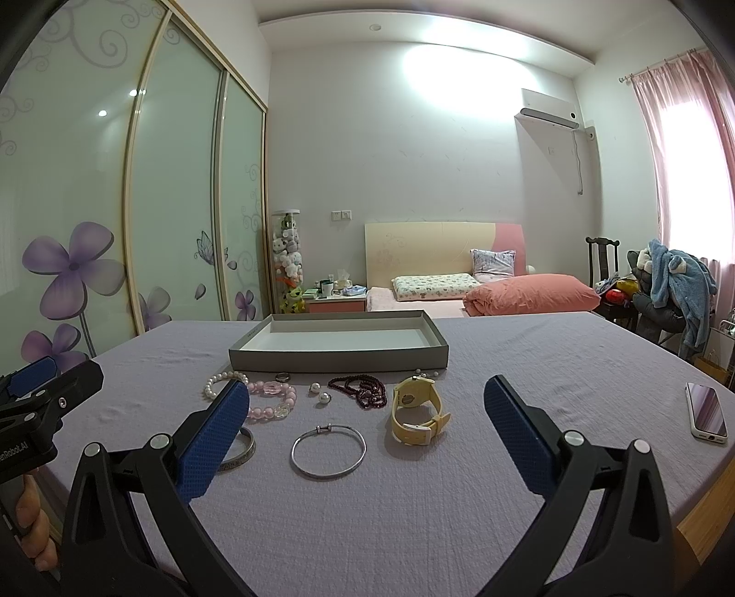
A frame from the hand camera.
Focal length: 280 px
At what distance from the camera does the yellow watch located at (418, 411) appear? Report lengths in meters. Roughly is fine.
The camera is 0.28 meters from the yellow watch located at (418, 411).
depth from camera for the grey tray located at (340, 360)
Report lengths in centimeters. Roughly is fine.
It's about 37 centimeters away.
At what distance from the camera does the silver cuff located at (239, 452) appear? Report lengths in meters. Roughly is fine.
I'd estimate 0.21 meters.
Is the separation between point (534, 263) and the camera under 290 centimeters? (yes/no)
yes
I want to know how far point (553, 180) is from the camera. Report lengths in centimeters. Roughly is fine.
The camera is 217 centimeters from point (553, 180).
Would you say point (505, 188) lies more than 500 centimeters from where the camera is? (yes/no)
no
